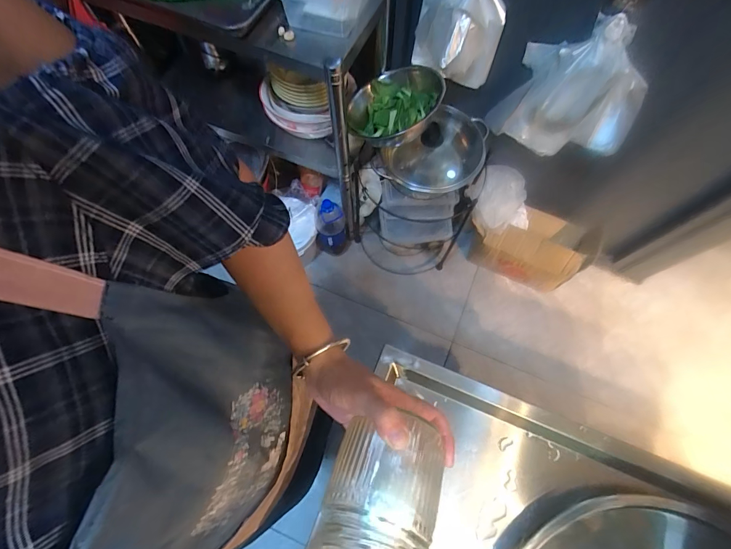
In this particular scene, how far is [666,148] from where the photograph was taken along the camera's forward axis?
2.982ft

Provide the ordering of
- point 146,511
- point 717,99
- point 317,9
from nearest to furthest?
point 146,511 → point 317,9 → point 717,99

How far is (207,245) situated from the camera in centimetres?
21.3

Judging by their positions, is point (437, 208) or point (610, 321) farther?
point (610, 321)

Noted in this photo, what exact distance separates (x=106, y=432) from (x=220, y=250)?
10.6cm

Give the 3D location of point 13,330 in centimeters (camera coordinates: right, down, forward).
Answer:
(-14.3, 2.3, 14.9)

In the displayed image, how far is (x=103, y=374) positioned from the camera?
0.18 m

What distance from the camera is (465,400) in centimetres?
49.0

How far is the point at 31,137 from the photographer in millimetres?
150

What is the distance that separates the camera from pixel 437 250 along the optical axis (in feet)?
4.40

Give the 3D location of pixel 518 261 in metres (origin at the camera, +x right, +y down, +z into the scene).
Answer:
(0.490, -0.042, 1.171)

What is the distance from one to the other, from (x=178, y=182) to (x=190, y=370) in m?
0.13

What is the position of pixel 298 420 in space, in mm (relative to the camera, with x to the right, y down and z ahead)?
(-83, 180, 452)

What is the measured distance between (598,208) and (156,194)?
4.099ft

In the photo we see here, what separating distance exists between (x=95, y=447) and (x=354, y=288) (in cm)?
116.9

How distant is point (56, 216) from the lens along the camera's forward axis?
0.547 ft

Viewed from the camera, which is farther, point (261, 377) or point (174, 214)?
point (261, 377)

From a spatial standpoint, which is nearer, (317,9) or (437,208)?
(317,9)

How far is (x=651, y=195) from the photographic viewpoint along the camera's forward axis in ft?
3.35

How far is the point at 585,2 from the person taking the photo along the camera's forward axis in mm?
734

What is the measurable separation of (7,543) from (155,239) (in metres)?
0.15

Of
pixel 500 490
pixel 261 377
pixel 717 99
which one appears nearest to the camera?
pixel 261 377

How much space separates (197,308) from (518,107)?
3.157 ft
